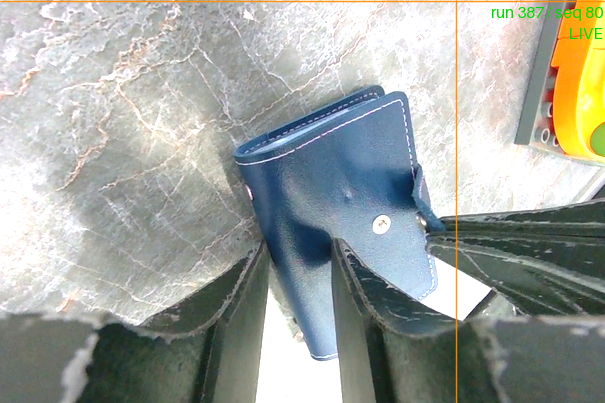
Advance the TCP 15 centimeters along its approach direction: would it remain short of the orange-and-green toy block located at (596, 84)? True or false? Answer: False.
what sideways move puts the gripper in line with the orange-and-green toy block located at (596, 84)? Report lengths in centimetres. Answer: 17.9 centimeters right.
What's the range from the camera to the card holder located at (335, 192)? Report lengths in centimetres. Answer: 14.3 centimeters.
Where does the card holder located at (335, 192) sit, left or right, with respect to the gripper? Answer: Right.
